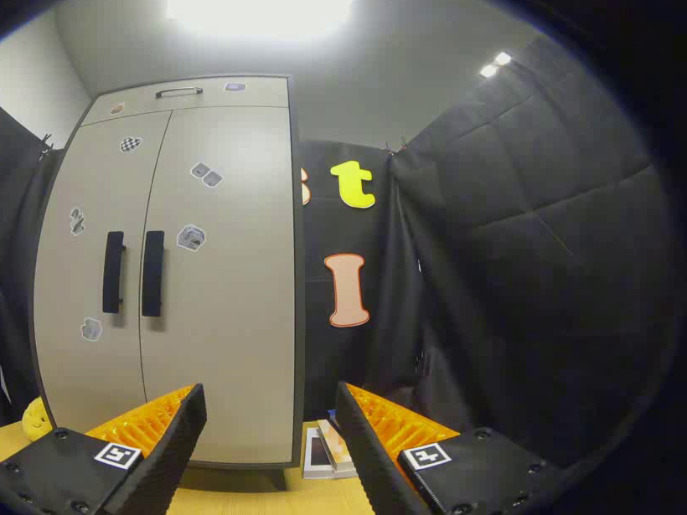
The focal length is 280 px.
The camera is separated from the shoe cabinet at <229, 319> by 0.367 meters.
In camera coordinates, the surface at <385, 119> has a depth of 1.314 meters.
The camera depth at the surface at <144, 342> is 0.313 meters.
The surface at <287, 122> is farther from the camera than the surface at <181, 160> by 0.087 meters.
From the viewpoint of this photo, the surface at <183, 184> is 0.386 meters away.
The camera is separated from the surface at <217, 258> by 0.380 meters.
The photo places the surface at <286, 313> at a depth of 0.397 meters.
